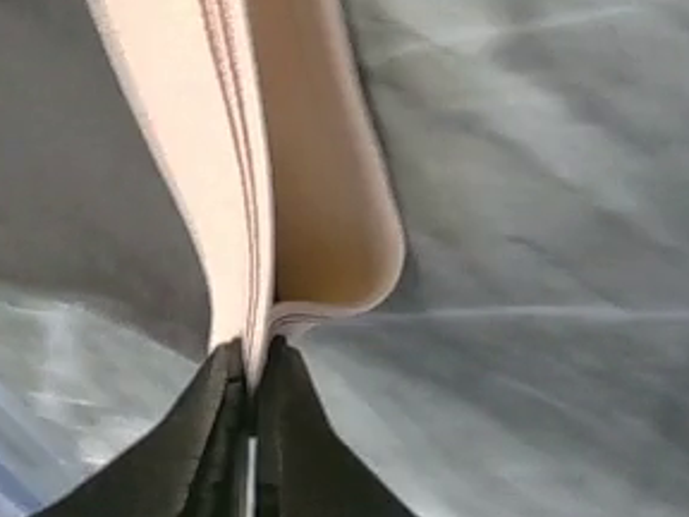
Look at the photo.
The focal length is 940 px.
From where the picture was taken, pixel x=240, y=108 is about 4.9 in away.
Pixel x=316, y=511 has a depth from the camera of 3.2 in.
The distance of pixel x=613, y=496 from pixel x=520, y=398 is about 0.8 in.
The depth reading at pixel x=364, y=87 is 4.7 in.
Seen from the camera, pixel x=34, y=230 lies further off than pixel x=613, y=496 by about 1.6 in.
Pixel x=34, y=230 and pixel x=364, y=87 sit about 3.7 in from each other.
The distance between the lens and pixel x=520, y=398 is 5.7 in.
